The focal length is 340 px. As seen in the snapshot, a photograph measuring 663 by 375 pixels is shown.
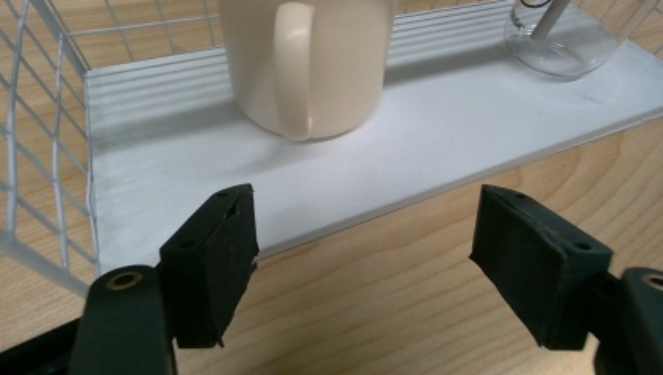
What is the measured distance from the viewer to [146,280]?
0.063 m

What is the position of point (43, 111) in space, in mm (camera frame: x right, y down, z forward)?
(-173, -46, 202)

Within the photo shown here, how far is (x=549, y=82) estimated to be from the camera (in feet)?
0.757

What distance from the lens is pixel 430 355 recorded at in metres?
0.142

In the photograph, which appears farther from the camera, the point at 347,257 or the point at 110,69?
the point at 110,69

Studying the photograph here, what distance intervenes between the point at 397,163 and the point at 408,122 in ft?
0.106

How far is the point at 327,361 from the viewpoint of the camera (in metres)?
0.138

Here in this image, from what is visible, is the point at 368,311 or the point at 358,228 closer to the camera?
the point at 368,311

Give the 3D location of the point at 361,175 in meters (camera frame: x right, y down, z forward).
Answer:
(0.015, -0.006, 0.174)

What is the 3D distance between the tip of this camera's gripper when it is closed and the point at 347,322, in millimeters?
61

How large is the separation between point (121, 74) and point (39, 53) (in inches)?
3.24

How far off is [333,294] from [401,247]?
0.136 ft

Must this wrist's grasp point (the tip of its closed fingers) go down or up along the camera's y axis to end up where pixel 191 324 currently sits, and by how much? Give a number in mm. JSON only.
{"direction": "down", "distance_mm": 21}

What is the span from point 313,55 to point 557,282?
0.114 m

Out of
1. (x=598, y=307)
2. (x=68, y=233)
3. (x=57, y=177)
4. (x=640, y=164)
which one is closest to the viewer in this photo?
(x=598, y=307)

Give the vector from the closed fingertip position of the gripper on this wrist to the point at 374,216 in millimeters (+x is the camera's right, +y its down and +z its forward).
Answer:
(12, 7, 57)

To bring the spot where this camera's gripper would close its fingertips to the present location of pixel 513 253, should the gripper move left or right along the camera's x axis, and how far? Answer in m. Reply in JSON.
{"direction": "right", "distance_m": 0.035}

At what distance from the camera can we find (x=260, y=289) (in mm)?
152

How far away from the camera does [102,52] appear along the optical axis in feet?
0.779

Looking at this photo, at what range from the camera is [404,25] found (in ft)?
0.843

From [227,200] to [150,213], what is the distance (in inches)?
3.38

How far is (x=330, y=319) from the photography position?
0.483ft

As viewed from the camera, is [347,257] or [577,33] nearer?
[347,257]

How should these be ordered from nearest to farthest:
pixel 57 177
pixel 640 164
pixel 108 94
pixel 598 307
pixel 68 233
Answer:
pixel 598 307 → pixel 57 177 → pixel 68 233 → pixel 108 94 → pixel 640 164

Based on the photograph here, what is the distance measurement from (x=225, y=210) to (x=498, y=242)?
7.0 cm

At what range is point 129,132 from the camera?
178 mm

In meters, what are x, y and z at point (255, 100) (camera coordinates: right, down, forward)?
(-0.037, -0.043, 0.167)
